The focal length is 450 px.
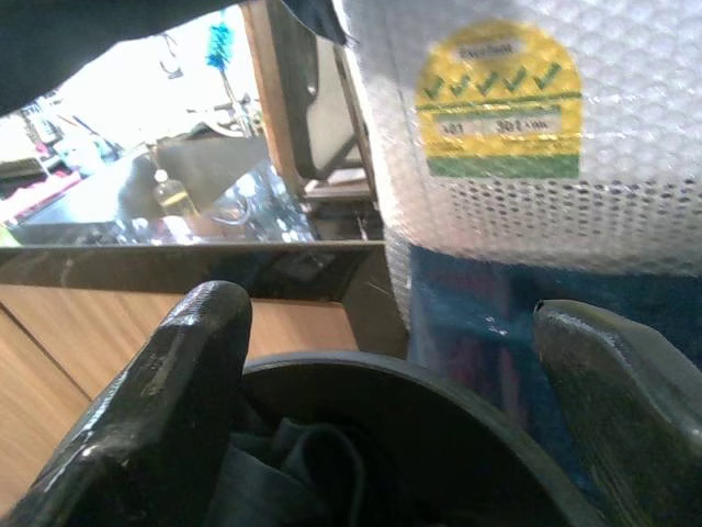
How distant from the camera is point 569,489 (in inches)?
6.02

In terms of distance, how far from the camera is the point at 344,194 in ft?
1.840

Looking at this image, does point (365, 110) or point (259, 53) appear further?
point (259, 53)

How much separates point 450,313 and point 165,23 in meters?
0.265

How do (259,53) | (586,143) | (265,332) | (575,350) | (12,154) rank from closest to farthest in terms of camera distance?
(575,350) < (586,143) < (259,53) < (265,332) < (12,154)

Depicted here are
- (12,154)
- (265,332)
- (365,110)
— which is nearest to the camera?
(365,110)

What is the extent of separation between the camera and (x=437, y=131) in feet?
0.798

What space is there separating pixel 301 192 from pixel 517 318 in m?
0.362

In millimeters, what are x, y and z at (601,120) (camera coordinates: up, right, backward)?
(63, 111, -203)

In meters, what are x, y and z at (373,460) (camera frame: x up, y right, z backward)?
(-0.104, 0.008, -0.229)

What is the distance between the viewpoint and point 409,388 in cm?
20.3

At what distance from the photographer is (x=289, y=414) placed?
241 millimetres

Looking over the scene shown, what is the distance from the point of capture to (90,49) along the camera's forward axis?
0.543 feet

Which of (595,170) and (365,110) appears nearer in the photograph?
(595,170)

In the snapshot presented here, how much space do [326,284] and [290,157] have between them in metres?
0.159

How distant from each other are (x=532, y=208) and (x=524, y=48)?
0.086 metres

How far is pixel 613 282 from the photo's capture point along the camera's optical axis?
260 mm

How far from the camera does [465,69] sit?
213mm

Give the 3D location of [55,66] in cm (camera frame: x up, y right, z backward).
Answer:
(7.1, -11.2, -16.4)

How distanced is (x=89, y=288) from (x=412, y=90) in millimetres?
777

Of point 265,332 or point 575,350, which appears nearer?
point 575,350

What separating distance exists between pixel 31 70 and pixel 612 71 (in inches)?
9.00

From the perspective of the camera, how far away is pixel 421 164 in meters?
0.264
